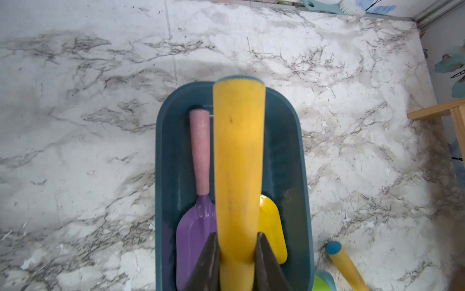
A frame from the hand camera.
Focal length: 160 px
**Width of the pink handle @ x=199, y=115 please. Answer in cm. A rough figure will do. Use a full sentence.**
The real-world width of the pink handle @ x=199, y=115 is close to 2 cm.

